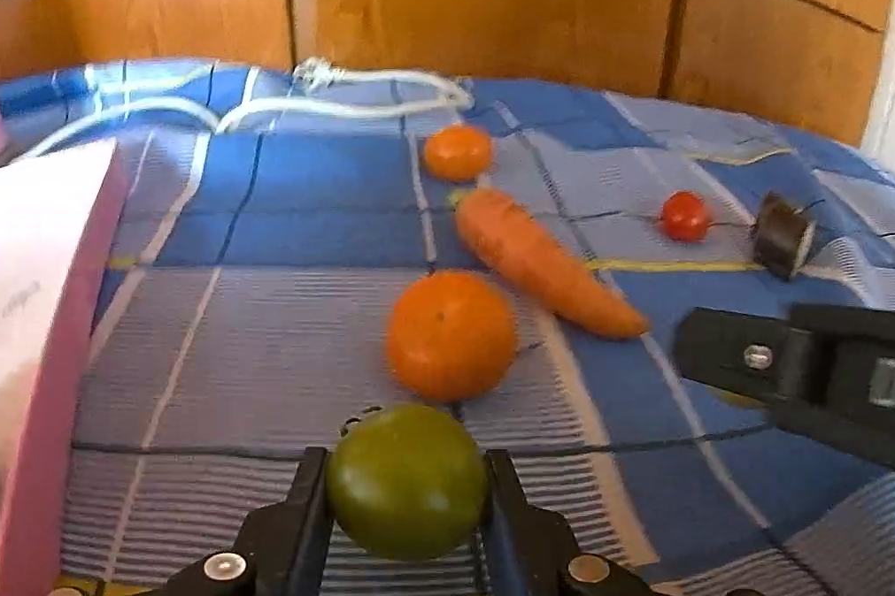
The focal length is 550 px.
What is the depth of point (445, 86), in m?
0.427
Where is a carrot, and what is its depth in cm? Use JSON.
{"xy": [498, 229], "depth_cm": 22.5}
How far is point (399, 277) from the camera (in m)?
0.230
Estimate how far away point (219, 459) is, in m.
0.148
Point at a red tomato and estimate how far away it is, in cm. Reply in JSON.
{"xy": [685, 217], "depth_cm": 25.8}
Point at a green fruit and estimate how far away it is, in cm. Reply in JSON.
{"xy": [405, 472], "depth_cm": 10.0}
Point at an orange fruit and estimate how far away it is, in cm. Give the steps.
Location: (450, 345)
Opposite edges: (443, 270), (456, 400)
Size in the image = √((456 − 443)² + (400 − 270)²) = 131 px
Physical size ≈ 4.0 cm
Depth = focal length × physical size ÷ size in the image = 550 × 4.0 ÷ 131 = 16.8 cm
